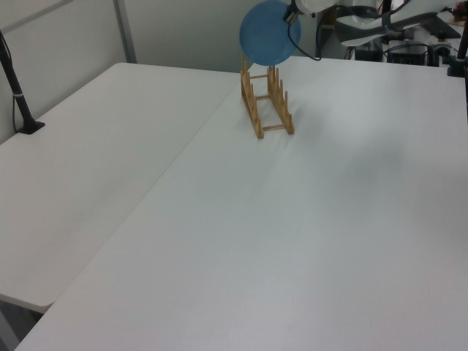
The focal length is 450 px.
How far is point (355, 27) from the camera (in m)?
1.089
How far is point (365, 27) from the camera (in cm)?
107.3
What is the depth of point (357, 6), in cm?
108.0
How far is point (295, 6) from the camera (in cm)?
122.4
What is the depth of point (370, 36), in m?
1.086
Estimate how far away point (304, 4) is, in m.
1.143
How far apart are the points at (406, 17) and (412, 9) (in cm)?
2.4
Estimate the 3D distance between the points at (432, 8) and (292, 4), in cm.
40.0
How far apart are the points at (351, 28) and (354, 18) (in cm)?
2.4
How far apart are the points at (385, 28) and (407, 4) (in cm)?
7.3
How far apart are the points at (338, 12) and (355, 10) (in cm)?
5.0
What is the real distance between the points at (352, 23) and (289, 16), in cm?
24.6
